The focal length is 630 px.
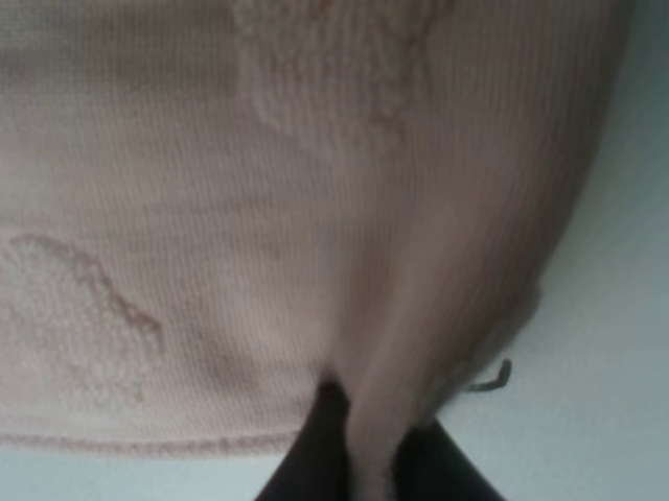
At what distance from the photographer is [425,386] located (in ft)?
0.36

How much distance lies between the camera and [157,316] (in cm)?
11.5

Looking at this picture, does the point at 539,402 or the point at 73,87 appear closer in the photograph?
the point at 73,87

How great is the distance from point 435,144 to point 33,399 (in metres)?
0.09

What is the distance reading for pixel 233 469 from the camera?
14.0cm

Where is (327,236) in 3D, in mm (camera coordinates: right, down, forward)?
(-2, -3, 109)

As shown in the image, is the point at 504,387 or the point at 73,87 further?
the point at 504,387

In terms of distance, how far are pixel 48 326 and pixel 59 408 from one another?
0.02m

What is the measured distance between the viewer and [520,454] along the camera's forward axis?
13.5cm

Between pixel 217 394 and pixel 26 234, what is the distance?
45mm

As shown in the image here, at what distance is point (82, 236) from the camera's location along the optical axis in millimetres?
110

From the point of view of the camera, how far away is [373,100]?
0.10 m

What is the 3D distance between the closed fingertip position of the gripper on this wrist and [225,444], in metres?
0.03

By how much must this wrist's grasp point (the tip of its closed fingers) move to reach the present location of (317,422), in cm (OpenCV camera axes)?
(-0.7, -0.3, -2.2)

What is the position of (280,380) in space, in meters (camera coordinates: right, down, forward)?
(-0.011, 0.024, 0.122)

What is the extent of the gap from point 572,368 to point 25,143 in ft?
0.35

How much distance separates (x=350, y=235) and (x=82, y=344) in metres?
0.05

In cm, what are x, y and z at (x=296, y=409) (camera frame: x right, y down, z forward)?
(-0.9, 3.1, 12.6)

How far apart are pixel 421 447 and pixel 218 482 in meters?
0.07

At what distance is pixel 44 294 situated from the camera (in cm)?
11.4

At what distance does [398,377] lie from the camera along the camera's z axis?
0.11 metres

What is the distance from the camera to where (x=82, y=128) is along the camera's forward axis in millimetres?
100

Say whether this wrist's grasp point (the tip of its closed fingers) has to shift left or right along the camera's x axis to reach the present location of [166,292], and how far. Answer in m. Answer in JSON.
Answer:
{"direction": "left", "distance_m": 0.034}
